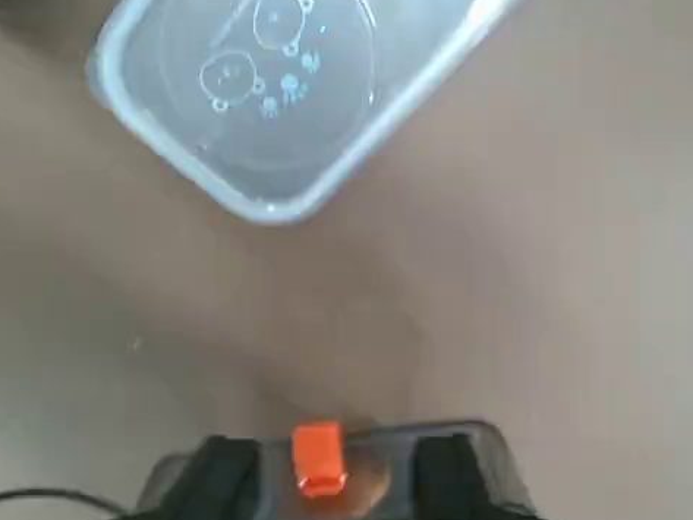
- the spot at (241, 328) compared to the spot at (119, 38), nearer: the spot at (119, 38)
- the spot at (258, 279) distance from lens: 287mm
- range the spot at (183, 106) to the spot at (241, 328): 114mm
